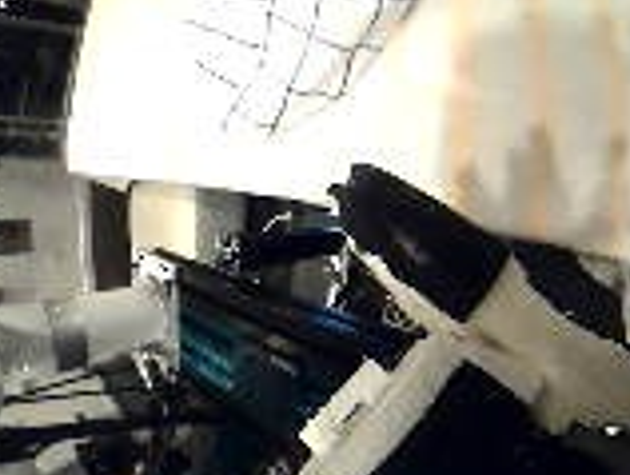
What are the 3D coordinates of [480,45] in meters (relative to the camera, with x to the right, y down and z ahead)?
(0.151, -0.169, 0.225)

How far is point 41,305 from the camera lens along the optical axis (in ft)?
0.957

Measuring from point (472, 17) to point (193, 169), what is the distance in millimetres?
430

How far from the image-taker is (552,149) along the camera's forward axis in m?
0.204

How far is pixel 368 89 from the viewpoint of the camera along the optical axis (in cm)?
29.1

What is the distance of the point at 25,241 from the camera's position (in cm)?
213.4

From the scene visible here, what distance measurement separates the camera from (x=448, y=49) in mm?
242

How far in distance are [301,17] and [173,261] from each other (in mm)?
342

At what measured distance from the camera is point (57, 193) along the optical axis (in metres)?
2.388

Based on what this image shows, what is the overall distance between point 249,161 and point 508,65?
0.314 m

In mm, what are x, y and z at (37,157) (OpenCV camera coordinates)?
(-2712, -795, 2208)

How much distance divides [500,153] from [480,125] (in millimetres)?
29

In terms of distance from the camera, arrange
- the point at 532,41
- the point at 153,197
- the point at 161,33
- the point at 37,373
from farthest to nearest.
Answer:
the point at 153,197 → the point at 161,33 → the point at 37,373 → the point at 532,41

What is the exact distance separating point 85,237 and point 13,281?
2.874 ft

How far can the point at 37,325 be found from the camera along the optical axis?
0.860ft

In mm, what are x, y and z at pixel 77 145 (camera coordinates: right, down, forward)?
(-905, -357, 932)

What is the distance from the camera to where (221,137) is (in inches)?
16.57

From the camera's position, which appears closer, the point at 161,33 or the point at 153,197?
the point at 161,33

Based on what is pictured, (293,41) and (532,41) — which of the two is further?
(293,41)

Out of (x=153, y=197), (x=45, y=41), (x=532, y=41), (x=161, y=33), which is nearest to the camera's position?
(x=532, y=41)

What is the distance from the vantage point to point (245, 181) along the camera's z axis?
1.301ft

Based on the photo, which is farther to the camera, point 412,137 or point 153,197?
point 153,197

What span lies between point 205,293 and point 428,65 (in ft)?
1.166
